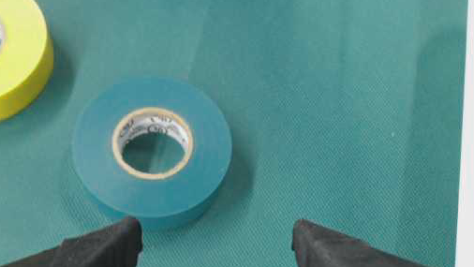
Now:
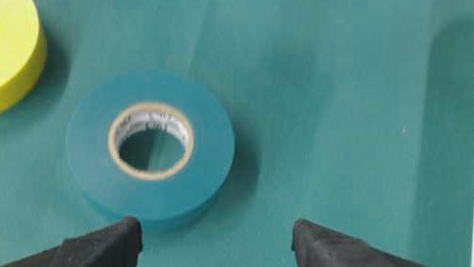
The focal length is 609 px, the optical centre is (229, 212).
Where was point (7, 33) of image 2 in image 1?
[15, 41]
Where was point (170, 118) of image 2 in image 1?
[171, 122]
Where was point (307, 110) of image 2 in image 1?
[301, 115]
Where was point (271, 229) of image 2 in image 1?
[266, 229]
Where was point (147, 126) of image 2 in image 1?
[149, 130]
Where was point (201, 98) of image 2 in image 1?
[200, 104]
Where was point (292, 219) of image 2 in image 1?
[287, 219]
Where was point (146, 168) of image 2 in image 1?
[148, 168]
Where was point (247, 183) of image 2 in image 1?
[244, 184]
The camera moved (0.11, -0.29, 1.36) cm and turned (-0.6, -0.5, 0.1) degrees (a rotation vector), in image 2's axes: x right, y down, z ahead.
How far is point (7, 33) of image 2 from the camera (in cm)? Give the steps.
Match in image 1: (15, 41)
Lens distortion: small
Without the rotation = (15, 41) rotated by (0.6, 0.5, -0.1) degrees = (20, 35)
Shift in x = 20 - 7 = 13 px
Pixels from centre = 20 - 229 = -209 px
Depth = (focal length * move right - pixels from centre * move ahead) / shift = (609 * 0.11 - (-209) * 1.36) / 13 = (66.99 - (-284.24)) / 13 = 351.23 / 13 = 27.0 cm
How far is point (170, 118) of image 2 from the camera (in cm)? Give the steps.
Match in image 1: (171, 122)
Lens distortion: small
Without the rotation = (171, 122) rotated by (0.6, 0.5, -0.1) degrees = (176, 116)
Shift in x = 176 - 170 = 6 px, too small to triangulate
Estimated depth ~ 26.8 cm
